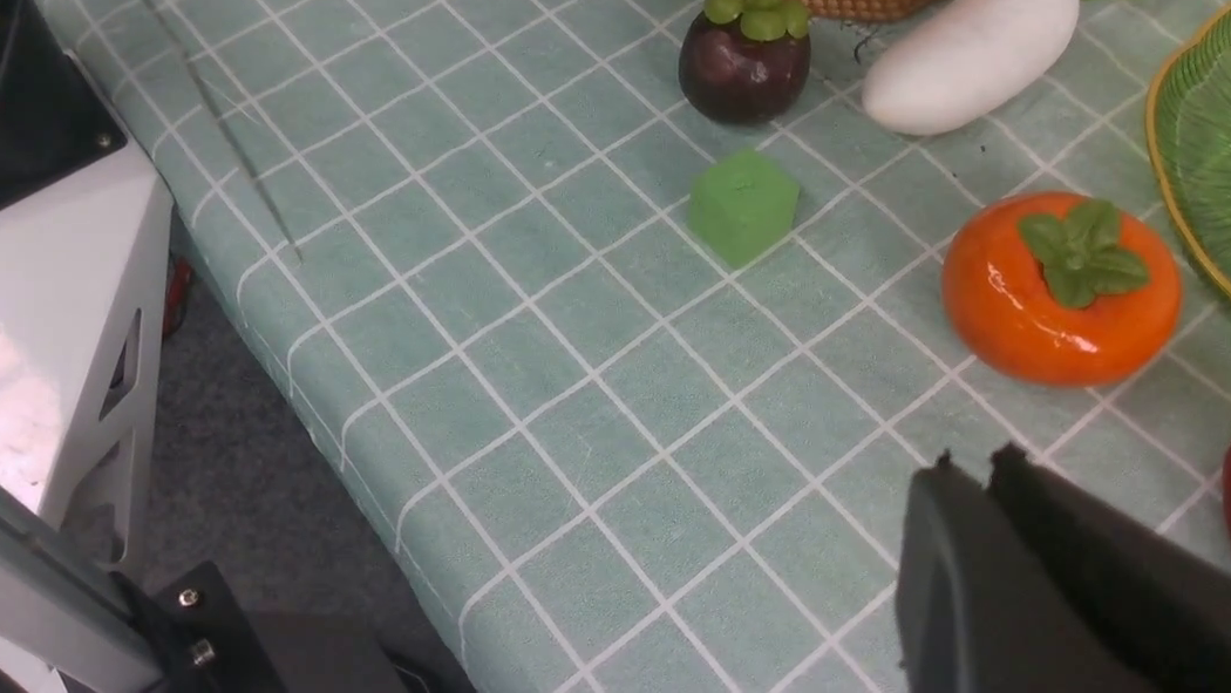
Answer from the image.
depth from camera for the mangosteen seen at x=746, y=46 I'd estimate 50 centimetres.
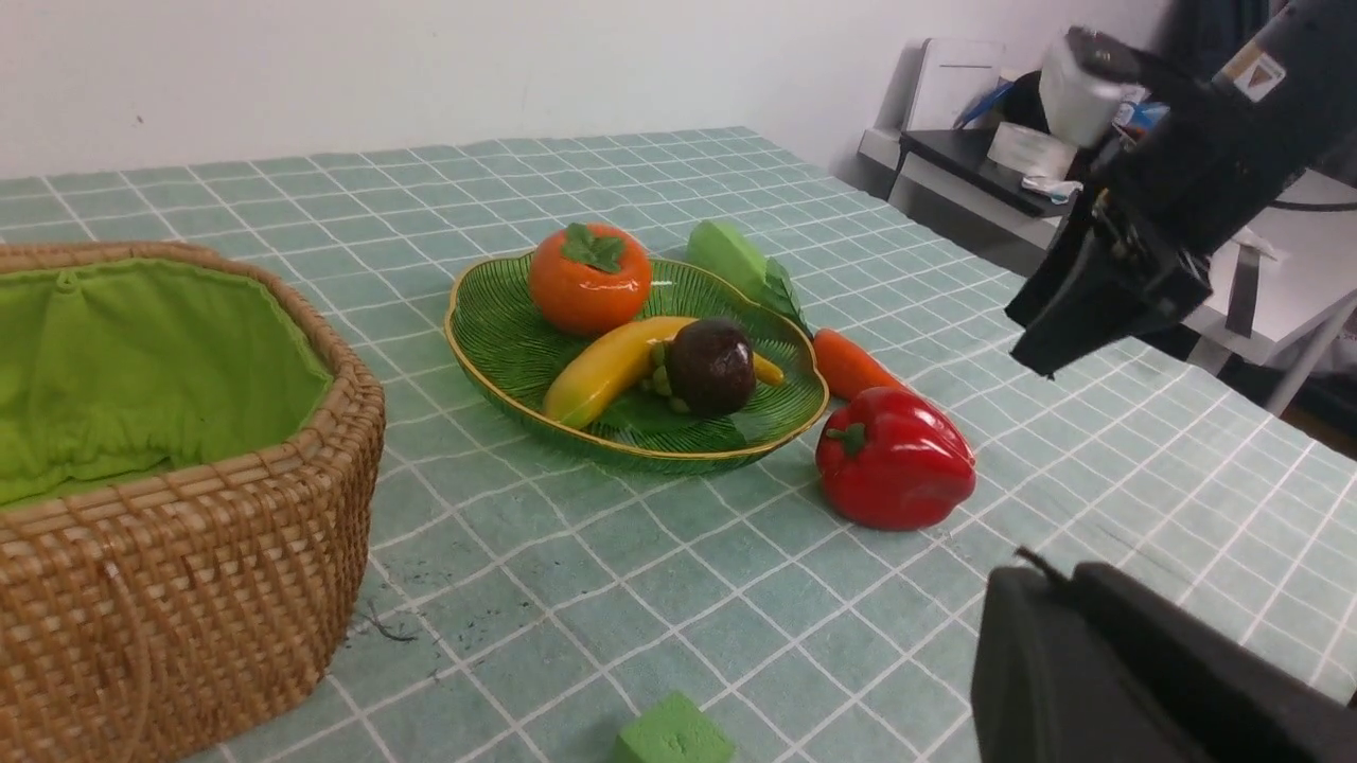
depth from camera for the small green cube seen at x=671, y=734 I'd estimate 38 centimetres.
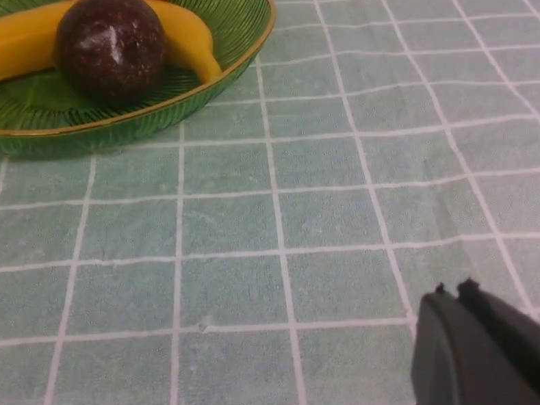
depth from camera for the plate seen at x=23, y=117 I'd estimate 37 centimetres.
